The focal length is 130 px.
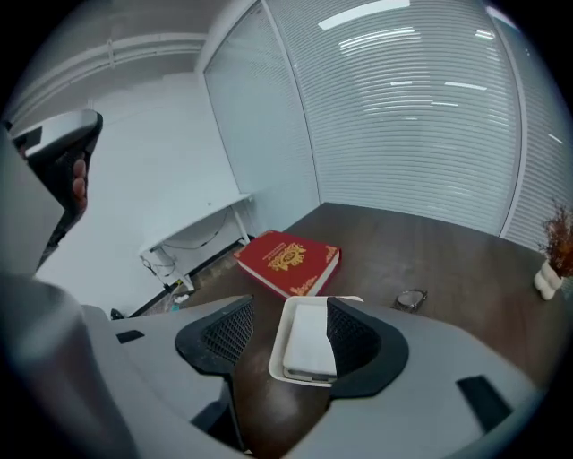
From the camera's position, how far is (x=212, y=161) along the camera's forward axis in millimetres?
1308

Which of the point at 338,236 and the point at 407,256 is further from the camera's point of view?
the point at 338,236

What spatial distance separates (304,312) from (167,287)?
1517mm

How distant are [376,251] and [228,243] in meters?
1.651

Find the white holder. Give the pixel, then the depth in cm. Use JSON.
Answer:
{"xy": [277, 350], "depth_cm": 15.0}

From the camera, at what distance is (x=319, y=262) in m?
0.306

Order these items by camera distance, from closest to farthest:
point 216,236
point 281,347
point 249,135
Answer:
1. point 281,347
2. point 249,135
3. point 216,236

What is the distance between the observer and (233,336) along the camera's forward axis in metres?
0.080

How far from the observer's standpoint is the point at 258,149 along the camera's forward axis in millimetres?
1016

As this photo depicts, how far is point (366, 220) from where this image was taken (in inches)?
20.14

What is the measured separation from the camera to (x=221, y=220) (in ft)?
4.932

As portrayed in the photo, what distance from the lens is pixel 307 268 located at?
0.298 metres

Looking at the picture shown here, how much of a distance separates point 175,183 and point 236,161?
69.5 centimetres

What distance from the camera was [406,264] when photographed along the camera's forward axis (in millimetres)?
281

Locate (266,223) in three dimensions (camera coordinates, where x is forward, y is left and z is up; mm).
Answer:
(1567, 246, 71)

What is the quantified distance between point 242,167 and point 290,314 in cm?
142.3

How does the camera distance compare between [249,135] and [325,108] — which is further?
[249,135]

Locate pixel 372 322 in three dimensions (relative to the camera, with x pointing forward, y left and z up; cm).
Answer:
(6.2, -4.9, -5.3)

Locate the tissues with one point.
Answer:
(307, 342)
